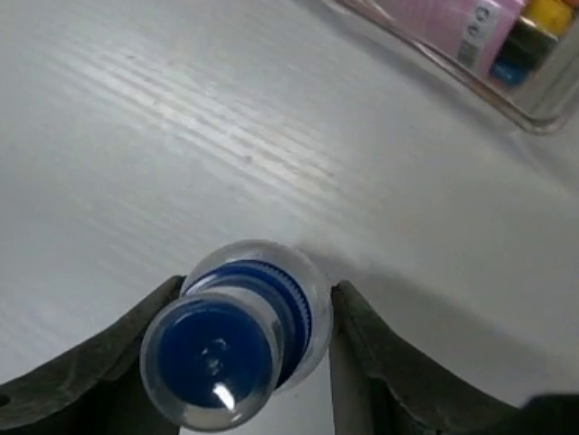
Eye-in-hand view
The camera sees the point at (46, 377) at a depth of 9 centimeters.
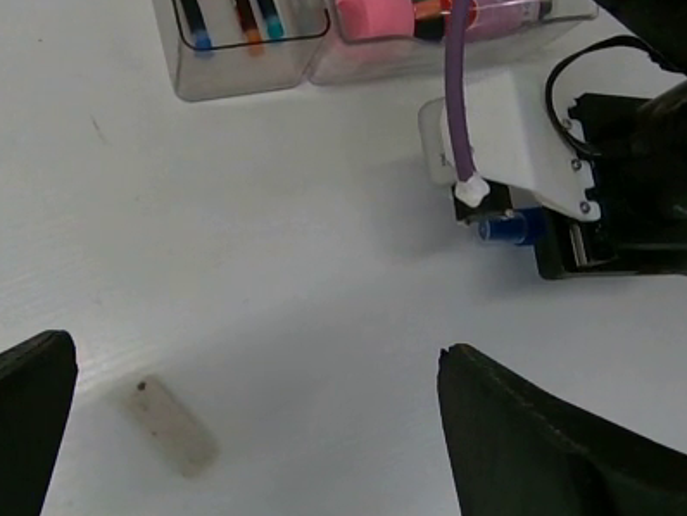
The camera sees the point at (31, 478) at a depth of 12 centimeters.
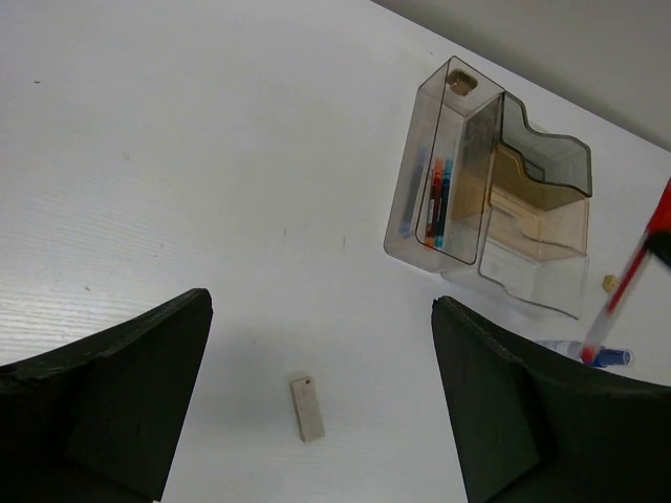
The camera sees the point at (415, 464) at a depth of 41 centimeters.
